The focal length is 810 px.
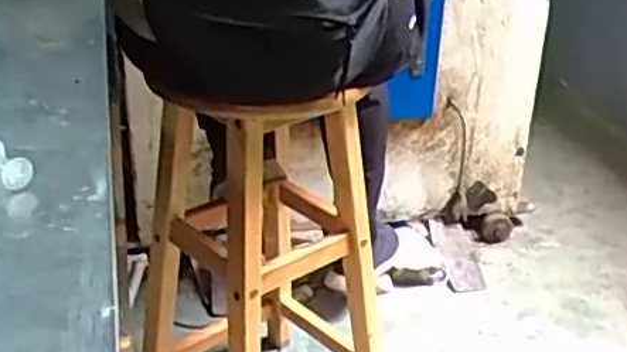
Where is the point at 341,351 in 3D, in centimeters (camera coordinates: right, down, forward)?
(4.7, 28.8, 131.4)

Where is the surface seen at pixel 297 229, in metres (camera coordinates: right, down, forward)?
(-0.033, 0.117, 1.753)

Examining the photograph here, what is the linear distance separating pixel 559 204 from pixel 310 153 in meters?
0.746

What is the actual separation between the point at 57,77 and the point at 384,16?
423mm

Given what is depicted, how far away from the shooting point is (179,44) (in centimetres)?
84.8

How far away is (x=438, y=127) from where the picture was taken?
5.617ft

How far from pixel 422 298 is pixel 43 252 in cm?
132.4

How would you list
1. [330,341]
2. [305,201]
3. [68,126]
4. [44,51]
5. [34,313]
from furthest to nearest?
[330,341] > [305,201] > [44,51] > [68,126] > [34,313]

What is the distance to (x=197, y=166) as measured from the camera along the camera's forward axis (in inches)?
63.74

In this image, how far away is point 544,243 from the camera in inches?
72.82

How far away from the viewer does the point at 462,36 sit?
1.586 metres

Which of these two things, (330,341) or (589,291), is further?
(589,291)

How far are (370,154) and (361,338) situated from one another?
36.2cm

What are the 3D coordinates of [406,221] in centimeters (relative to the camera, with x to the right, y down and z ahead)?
(21.0, 10.1, 179.4)

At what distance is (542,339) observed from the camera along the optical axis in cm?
152.5

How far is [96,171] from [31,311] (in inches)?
4.51

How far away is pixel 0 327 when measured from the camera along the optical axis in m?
0.318

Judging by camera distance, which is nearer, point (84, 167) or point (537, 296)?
point (84, 167)

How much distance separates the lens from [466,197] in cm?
181.8

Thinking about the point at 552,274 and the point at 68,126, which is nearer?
the point at 68,126

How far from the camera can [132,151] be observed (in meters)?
1.583

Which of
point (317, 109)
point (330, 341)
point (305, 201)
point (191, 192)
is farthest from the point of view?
point (191, 192)

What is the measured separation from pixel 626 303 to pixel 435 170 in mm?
490
